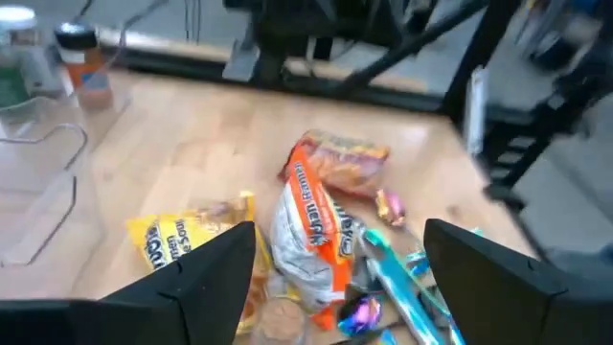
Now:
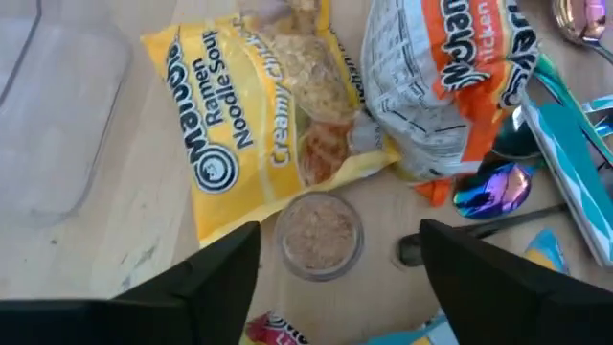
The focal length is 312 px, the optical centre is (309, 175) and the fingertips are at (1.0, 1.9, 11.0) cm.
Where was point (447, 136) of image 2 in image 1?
[320, 275]
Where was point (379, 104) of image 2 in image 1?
[281, 258]
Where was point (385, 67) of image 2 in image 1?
[282, 237]
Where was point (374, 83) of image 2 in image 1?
[277, 246]
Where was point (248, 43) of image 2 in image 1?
[204, 227]
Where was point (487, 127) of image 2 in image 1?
[339, 268]
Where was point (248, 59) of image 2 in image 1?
[203, 237]
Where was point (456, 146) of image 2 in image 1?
[326, 280]
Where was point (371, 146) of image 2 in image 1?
[279, 292]
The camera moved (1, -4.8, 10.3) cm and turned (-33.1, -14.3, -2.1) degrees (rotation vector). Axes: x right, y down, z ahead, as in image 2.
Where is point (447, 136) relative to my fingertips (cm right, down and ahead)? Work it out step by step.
Same point in image 1: (320, 275)
Lens distortion: small
Corrected for the turn = (320, 275) rotated by (33.1, 14.3, 2.1) degrees = (402, 91)
Shift in x = 402 - 447 = -45 px
Pixels from centre = 402 - 309 = 93 px
Depth = (focal length * move right - pixels from centre * move ahead) / shift = (312 * 1 - 93 * 10.3) / (-45) = (312 - 957.9) / (-45) = -645.9 / (-45) = 14.4 cm
Right of the camera = (x - centre x) * depth / focal length = (447 - 309) * 14.4 / 312 = 6.4 cm
Down from the camera = (y - centre y) * depth / focal length = (136 - 175) * 14.4 / 312 = -1.8 cm
From the fingertips = (right, down, depth) - fingertips = (6.4, -1.8, 14.4) - (1.0, 1.9, 11.0) = (5.4, -3.7, 3.4) cm
Between the fingers? no
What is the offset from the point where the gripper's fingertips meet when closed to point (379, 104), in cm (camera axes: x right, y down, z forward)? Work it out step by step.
Same point in image 1: (281, 258)
Lens distortion: small
Corrected for the turn = (281, 258) rotated by (33.1, 14.3, 2.1) degrees = (362, 72)
Shift in y = 72 - 104 = -32 px
Pixels from centre = 72 - 175 = -103 px
Depth = (focal length * move down - pixels from centre * move ahead) / shift = (312 * (-4.8) - (-103) * 10.3) / (-32) = (-1497.6 - (-1060.9)) / (-32) = -436.7 / (-32) = 13.6 cm
Right of the camera = (x - centre x) * depth / focal length = (379 - 309) * 13.6 / 312 = 3.1 cm
Down from the camera = (y - centre y) * depth / focal length = (104 - 175) * 13.6 / 312 = -3.1 cm
From the fingertips = (right, down, depth) - fingertips = (3.1, -3.1, 13.6) - (1.0, 1.9, 11.0) = (2.1, -5.0, 2.6) cm
Between the fingers? no
